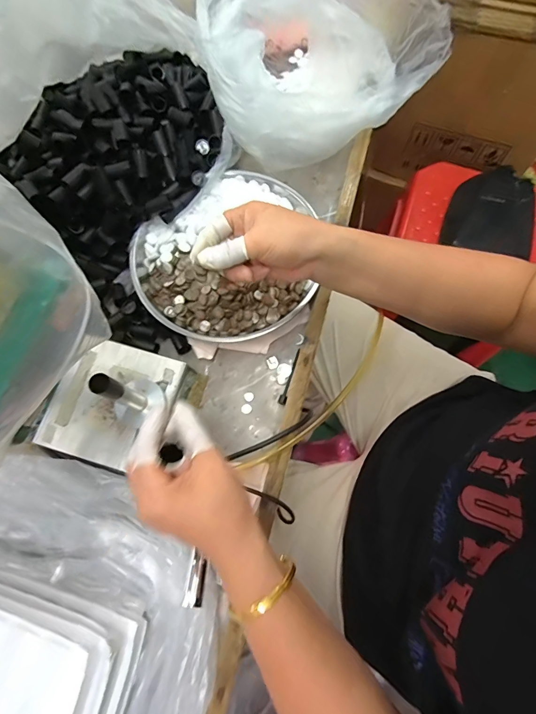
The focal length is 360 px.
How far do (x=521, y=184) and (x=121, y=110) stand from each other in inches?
25.94

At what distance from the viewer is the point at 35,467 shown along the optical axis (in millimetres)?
355

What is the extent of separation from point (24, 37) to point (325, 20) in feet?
1.134

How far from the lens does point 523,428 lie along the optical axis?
9.90 inches

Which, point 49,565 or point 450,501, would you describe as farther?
point 49,565

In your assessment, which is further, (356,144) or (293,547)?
(356,144)

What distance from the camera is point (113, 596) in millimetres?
336

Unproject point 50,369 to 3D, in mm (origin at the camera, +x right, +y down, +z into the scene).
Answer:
(-113, 7, 189)

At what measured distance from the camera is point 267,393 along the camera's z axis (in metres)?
0.424

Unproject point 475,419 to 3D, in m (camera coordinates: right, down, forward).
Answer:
(0.197, 0.060, 0.345)

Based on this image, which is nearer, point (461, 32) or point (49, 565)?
point (49, 565)

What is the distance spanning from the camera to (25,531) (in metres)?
0.327

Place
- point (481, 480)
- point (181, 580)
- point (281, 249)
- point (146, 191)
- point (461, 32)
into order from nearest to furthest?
point (481, 480), point (281, 249), point (181, 580), point (146, 191), point (461, 32)

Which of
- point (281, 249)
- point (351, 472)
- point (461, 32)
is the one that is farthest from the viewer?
point (461, 32)

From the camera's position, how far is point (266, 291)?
0.418 m

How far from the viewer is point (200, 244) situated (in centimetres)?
31.4

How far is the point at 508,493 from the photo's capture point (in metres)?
0.236

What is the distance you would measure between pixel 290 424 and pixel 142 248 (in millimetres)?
278

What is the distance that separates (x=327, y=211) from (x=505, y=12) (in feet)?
1.363

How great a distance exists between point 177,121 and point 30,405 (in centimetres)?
40.4

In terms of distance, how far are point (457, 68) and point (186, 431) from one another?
0.775 m

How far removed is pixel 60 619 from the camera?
28.2cm

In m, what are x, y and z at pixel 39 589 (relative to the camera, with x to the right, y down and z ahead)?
(-0.194, 0.198, 0.308)
